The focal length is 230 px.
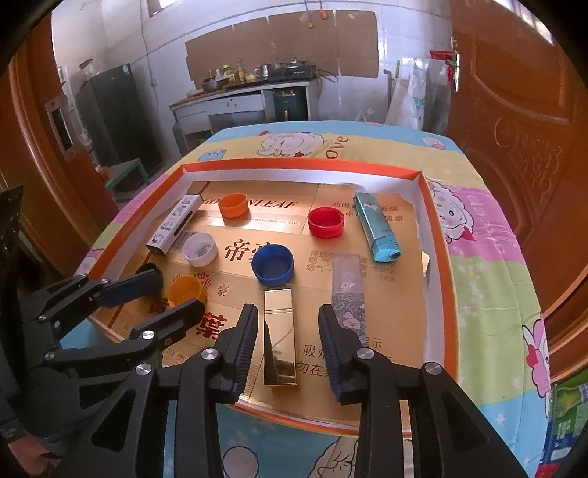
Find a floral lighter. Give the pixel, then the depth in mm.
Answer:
[347,294], 131 mm

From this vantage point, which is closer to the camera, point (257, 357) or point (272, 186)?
point (257, 357)

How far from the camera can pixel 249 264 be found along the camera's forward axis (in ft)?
0.586

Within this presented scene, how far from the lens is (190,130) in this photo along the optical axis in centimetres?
165.8

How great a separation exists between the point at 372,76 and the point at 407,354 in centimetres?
207.9

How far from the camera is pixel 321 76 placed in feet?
4.784

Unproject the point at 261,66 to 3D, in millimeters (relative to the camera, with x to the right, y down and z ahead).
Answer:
(-253, -1633, 1491)

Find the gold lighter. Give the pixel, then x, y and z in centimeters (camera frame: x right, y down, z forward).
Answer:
(279,335), at (-0.6, 4.9, 12.8)

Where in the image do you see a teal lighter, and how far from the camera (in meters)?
(376,228), 0.169 meters

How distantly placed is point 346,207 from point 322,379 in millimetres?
154

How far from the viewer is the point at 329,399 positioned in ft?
0.362

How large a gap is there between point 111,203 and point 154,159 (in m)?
2.670

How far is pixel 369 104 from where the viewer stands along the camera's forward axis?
1543 mm

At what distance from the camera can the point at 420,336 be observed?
12.4cm

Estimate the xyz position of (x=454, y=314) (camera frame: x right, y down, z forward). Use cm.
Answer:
(9.5, 3.6, 10.2)

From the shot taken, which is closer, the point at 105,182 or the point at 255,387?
the point at 255,387

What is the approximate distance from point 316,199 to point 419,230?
10.6cm

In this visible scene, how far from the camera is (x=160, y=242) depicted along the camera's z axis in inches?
7.60

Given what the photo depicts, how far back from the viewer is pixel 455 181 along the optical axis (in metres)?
0.240

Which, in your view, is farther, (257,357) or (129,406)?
(257,357)
